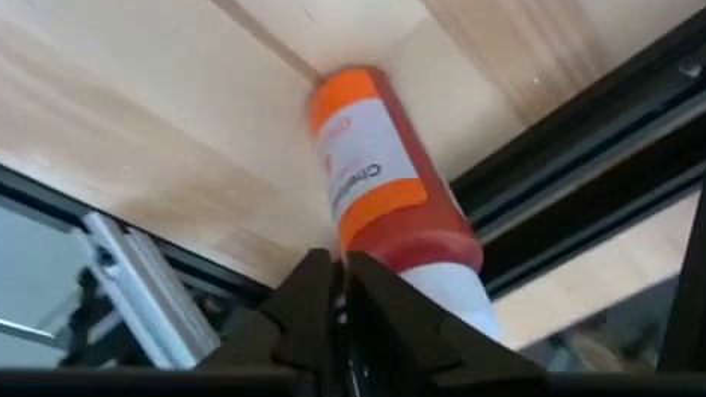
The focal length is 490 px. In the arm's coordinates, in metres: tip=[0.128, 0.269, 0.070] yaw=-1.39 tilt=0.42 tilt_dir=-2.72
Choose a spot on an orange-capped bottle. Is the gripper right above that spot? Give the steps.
Orange-capped bottle: at (383, 192)
Going straight down, the gripper lands at: (297, 67)
Offset right in the image ≈ 0.016 m
Offset up in the image ≈ -0.001 m
Image right, in the arm's axes = (cos(yaw), sin(yaw)) = (cos(-1.39), sin(-1.39)) = (0.180, -0.984)
Image up, in the arm's axes = (-sin(yaw), cos(yaw)) = (0.984, 0.180)
Move = offset right · image right + offset up · image up = 0.016 · (0.180, -0.984) + (-0.001) · (0.984, 0.180) = (0.002, -0.016) m
Goal = tip + move = (0.128, 0.269) + (0.002, -0.016) = (0.130, 0.253) m
Length of the move = √(0.002² + (-0.016)²) = 0.016 m
Lined up (within 0.02 m)? 0.016 < 0.02, so yes
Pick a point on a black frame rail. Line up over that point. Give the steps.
Black frame rail: at (595, 139)
Going straight down, the gripper lands at: (297, 67)
Offset right in the image ≈ 0.115 m
Offset up in the image ≈ -0.028 m
Image right, in the arm's axes = (cos(yaw), sin(yaw)) = (cos(-1.39), sin(-1.39)) = (0.180, -0.984)
Image up, in the arm's axes = (-sin(yaw), cos(yaw)) = (0.984, 0.180)
Move = offset right · image right + offset up · image up = 0.115 · (0.180, -0.984) + (-0.028) · (0.984, 0.180) = (-0.007, -0.118) m
Goal = tip + move = (0.128, 0.269) + (-0.007, -0.118) = (0.121, 0.151) m
Length of the move = √((-0.007)² + (-0.118)²) = 0.118 m
Lined up to begin with (within 0.02 m)? 0.118 ≥ 0.02, so no
